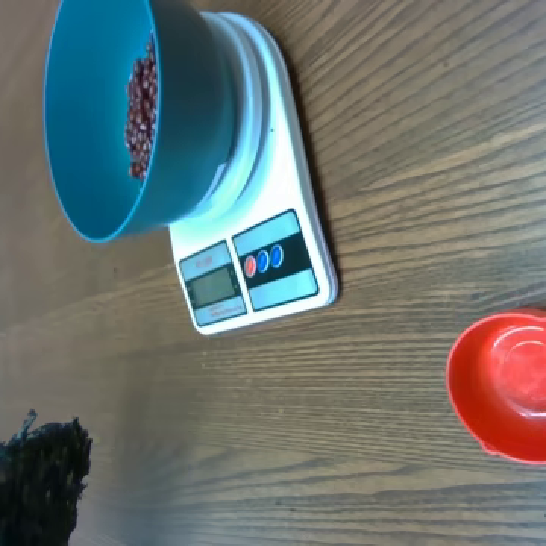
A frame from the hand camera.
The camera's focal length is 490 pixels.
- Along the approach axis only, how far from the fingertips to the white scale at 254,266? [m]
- Roughly 0.234 metres
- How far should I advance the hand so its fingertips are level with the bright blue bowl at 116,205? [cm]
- Roughly 27.0 centimetres
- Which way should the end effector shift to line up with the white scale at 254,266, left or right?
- Left
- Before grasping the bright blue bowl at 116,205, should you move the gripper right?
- No
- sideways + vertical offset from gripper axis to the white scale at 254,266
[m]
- Left 0.053 metres, then down 0.065 metres
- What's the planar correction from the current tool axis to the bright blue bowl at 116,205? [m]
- Left 0.156 metres, then down 0.033 metres
